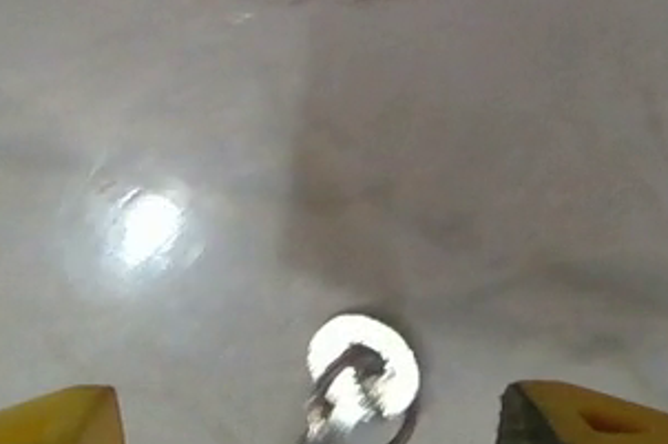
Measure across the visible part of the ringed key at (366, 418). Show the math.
Physical size: about 1.4 cm
Endpoints: (309, 404), (407, 429)
Size in the image = sqrt((407 - 309)^2 + (429 - 404)^2) = 101 px
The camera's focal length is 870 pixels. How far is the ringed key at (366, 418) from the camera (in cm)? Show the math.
Depth = focal length * physical size / size in the image = 870 * 1.4 / 101 = 12.1 cm
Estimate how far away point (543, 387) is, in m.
0.086
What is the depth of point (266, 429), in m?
0.129
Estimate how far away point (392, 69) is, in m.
0.112
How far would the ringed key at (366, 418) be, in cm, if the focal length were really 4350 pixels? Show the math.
Depth = focal length * physical size / size in the image = 4350 * 1.4 / 101 = 60.3 cm
